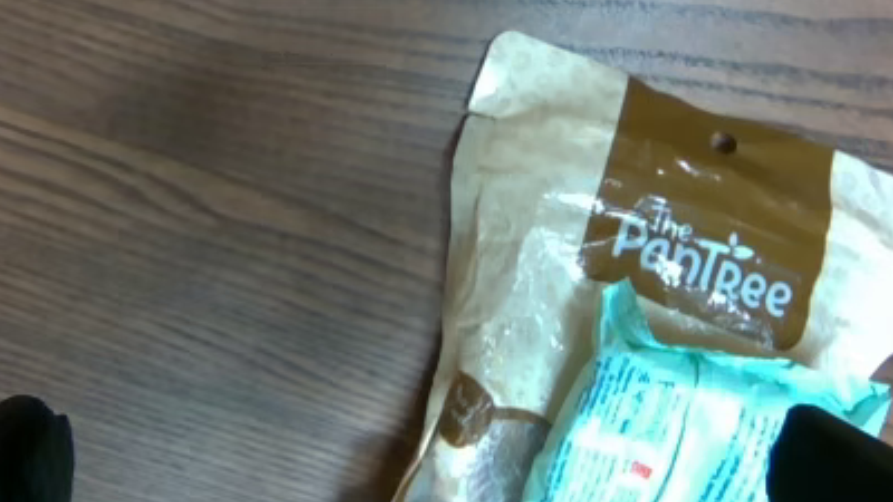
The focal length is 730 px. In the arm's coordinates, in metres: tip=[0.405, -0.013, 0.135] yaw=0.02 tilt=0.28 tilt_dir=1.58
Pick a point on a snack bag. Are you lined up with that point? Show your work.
Snack bag: pixel (769, 239)
Spot straight below the gripper: (403, 214)
Offset right in the picture ≈ 0.106 m
Offset up in the picture ≈ -0.001 m
Picture right, in the arm's axes = (cos(yaw), sin(yaw)) = (cos(0.02), sin(0.02)) = (1.000, 0.020)
Picture up, in the arm's axes = (-sin(yaw), cos(yaw)) = (-0.020, 1.000)
Move = offset right · picture right + offset up · picture up = 0.106 · (1.000, 0.020) + (-0.001) · (-0.020, 1.000) = (0.106, 0.001) m
New position = tip + move = (0.405, -0.013) + (0.106, 0.001) = (0.511, -0.012) m
Distance to move = √(0.106² + 0.001²) = 0.106 m
Lined up (within 0.02 m)? 0.106 ≥ 0.02, so no
